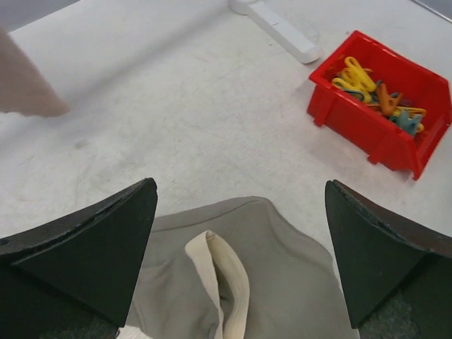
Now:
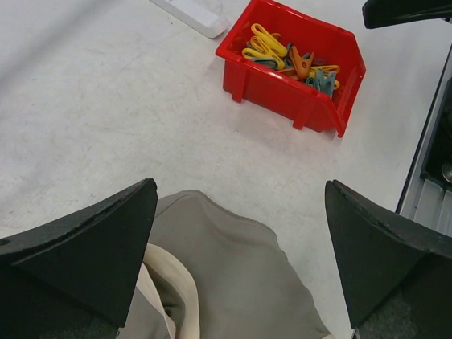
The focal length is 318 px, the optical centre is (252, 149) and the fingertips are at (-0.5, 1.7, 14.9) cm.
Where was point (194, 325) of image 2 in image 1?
[240, 322]
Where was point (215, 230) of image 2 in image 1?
[275, 240]
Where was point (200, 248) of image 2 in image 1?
[258, 252]
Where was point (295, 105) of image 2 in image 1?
[374, 140]
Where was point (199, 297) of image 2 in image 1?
[250, 297]
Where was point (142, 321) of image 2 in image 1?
[194, 304]
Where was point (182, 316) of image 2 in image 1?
[230, 310]
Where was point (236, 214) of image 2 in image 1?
[298, 230]
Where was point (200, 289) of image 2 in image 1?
[252, 290]
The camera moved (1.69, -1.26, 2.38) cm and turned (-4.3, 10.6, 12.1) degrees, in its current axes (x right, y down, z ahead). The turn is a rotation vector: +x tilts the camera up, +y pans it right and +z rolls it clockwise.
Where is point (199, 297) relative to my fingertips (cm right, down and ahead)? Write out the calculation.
Match in image 1: (250, 297)
Lens distortion: small
Without the rotation = (250, 297) rotated by (4.3, -10.6, -12.1) degrees = (220, 274)
Shift in y = 274 - 297 = -23 px
Pixels from centre = 274 - 149 = 125 px
Depth = (focal length · move down - pixels from centre · move ahead) / shift = (318 · (-1.26) - 125 · 2.38) / (-23) = (-400.68 - 297.5) / (-23) = -698.18 / (-23) = 30.4 cm
Right of the camera ≈ -5.1 cm
Down from the camera ≈ 14.3 cm
Offset = (right, down, depth) - fingertips = (-5.1, 14.3, 30.4) - (-0.5, 1.7, 14.9) = (-4.6, 12.6, 15.5) cm
Between the fingers? no
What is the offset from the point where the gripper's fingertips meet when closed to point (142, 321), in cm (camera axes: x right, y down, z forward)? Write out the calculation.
Match in image 1: (194, 304)
Lens distortion: small
Without the rotation = (194, 304) rotated by (4.3, -10.6, -12.1) degrees = (166, 296)
Shift in y = 296 - 321 = -25 px
Pixels from centre = 296 - 149 = 147 px
Depth = (focal length · move down - pixels from centre · move ahead) / shift = (318 · (-1.26) - 147 · 2.38) / (-25) = (-400.68 - 349.86) / (-25) = -750.54 / (-25) = 30.0 cm
Right of the camera ≈ -10.5 cm
Down from the camera ≈ 16.5 cm
Offset = (right, down, depth) - fingertips = (-10.5, 16.5, 30.0) - (-0.5, 1.7, 14.9) = (-10.0, 14.8, 15.1) cm
Between the fingers? no
